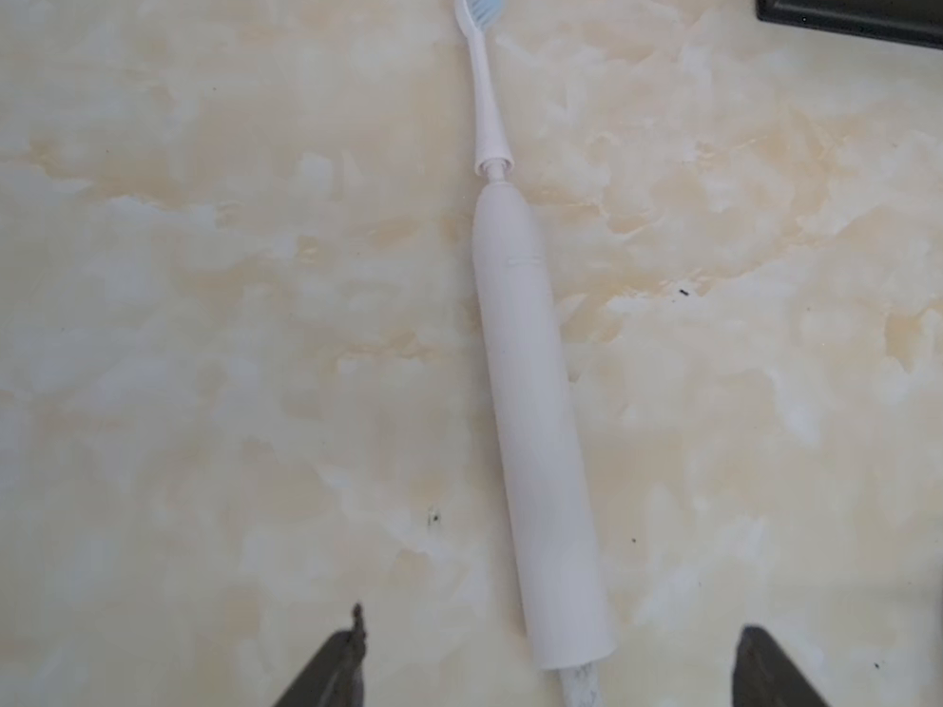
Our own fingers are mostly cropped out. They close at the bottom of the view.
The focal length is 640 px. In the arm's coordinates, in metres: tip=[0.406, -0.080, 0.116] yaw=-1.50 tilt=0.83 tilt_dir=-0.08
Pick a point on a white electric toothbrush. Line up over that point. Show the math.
White electric toothbrush: pixel (539, 445)
Going straight down, the gripper lands at: (499, 610)
Offset right in the image ~ 0.009 m
Offset up in the image ~ 0.042 m
Image right, in the arm's axes = (cos(yaw), sin(yaw)) = (cos(-1.50), sin(-1.50)) = (0.071, -0.997)
Image up, in the arm's axes = (-sin(yaw), cos(yaw)) = (0.997, 0.071)
Move = offset right * image right + offset up * image up = 0.009 * (0.071, -0.997) + 0.042 * (0.997, 0.071) = (0.043, -0.006) m
Target = tip + move = (0.406, -0.080) + (0.043, -0.006) = (0.449, -0.086) m
Length of the move = sqrt(0.043**2 + (-0.006)**2) = 0.043 m
Lined up before moving (within 0.02 m)? 0.043 >= 0.02, so no
